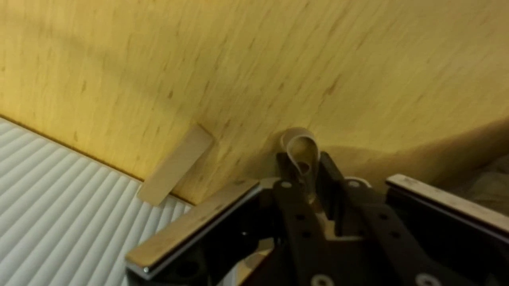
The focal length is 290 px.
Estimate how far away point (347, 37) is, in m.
0.134
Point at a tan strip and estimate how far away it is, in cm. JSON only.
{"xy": [175, 165], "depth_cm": 16.5}
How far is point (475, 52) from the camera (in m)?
0.135
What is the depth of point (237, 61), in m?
0.143
